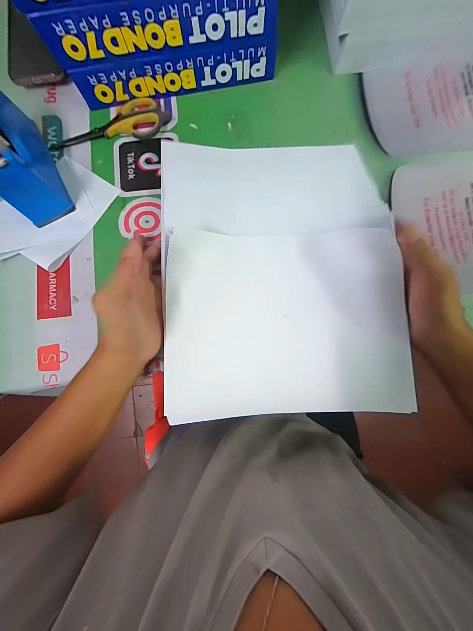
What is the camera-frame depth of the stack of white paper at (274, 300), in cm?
28.2
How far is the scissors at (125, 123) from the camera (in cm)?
33.7
